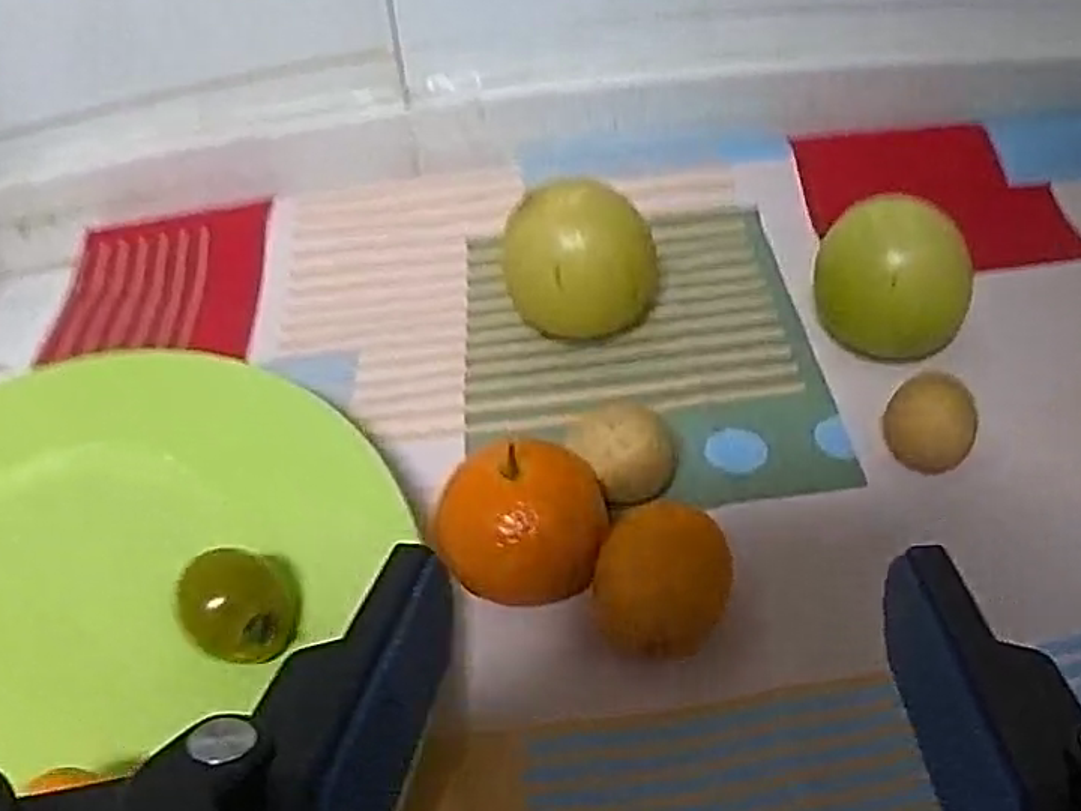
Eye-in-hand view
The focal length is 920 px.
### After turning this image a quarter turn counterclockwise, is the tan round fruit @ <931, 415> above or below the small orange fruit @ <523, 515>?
above

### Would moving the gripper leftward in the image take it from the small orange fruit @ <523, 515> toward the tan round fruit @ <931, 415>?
no

